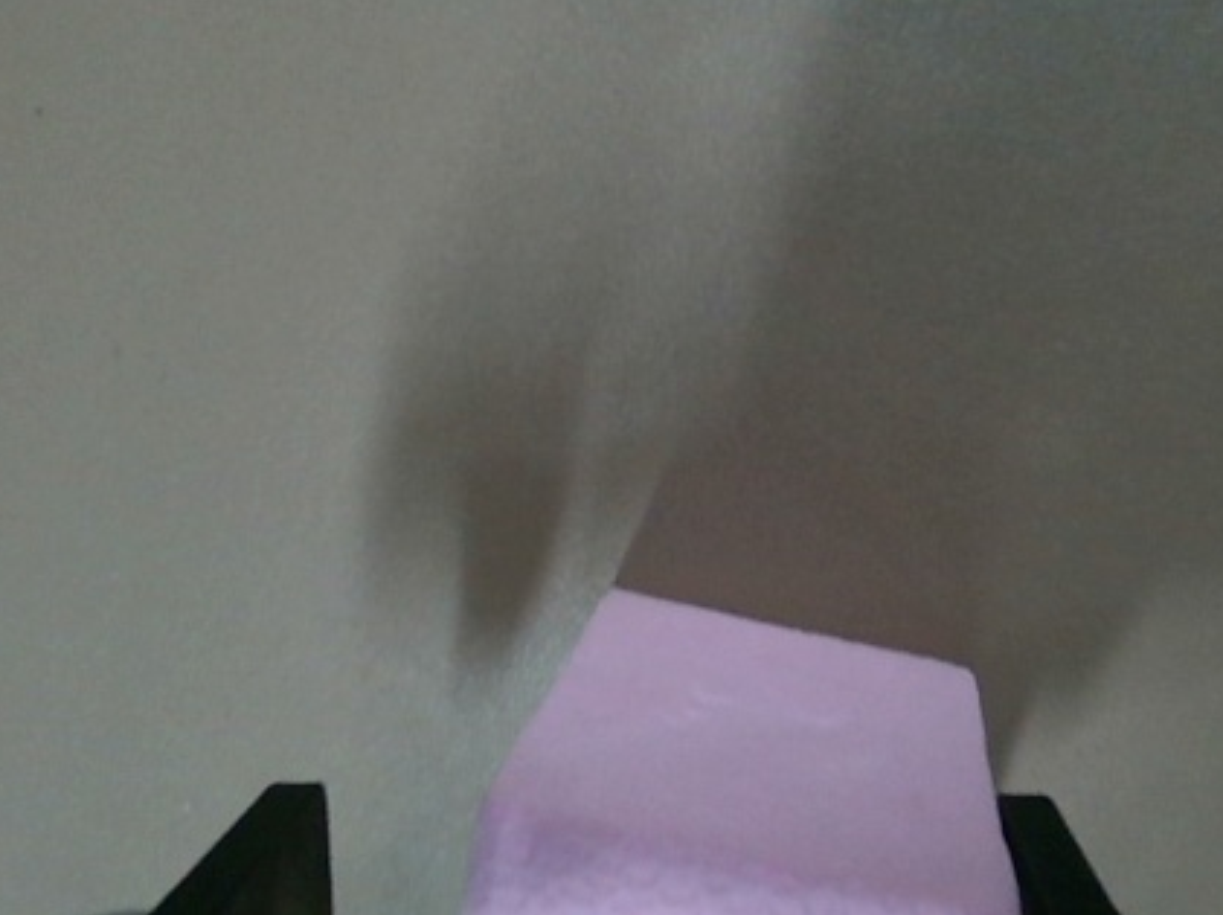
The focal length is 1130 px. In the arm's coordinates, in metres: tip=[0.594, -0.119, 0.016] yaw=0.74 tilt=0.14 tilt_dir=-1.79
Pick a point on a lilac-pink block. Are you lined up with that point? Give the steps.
Lilac-pink block: pixel (745, 899)
Spot straight below the gripper: (661, 850)
Gap right in the image ≈ 0.016 m
Gap up in the image ≈ 0.019 m (measured parallel to the ground, though from here the point appears below the landing spot)
Image right, in the arm's axes = (cos(yaw), sin(yaw)) = (cos(0.74), sin(0.74)) = (0.738, 0.674)
Image up, in the arm's axes = (-sin(yaw), cos(yaw)) = (-0.674, 0.738)
Move = gap right × image right + gap up × image up = 0.016 × (0.738, 0.674) + 0.019 × (-0.674, 0.738) = (-0.001, 0.025) m
Target = tip + move = (0.594, -0.119) + (-0.001, 0.025) = (0.593, -0.094) m
Distance to move = √((-0.001)² + 0.025²) = 0.025 m
Lined up (within 0.02 m)? 0.025 ≥ 0.02, so no
